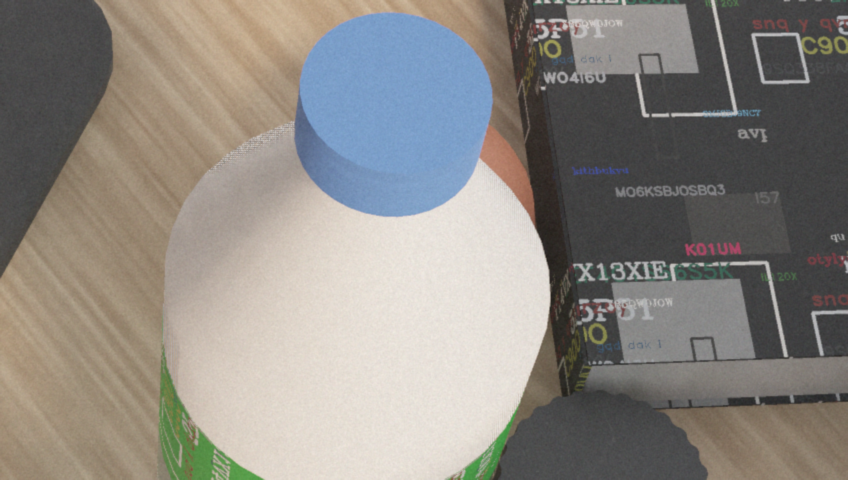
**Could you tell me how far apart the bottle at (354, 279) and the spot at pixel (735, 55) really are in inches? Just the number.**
9.2

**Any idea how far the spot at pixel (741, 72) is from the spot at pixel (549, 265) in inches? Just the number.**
2.8

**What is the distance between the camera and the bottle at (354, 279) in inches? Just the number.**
13.6

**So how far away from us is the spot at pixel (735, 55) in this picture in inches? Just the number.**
21.8

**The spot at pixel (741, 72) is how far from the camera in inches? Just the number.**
21.7

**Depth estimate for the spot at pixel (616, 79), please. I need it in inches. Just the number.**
21.5

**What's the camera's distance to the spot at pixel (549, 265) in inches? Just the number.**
21.2

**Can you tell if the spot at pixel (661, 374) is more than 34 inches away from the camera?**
Nope.

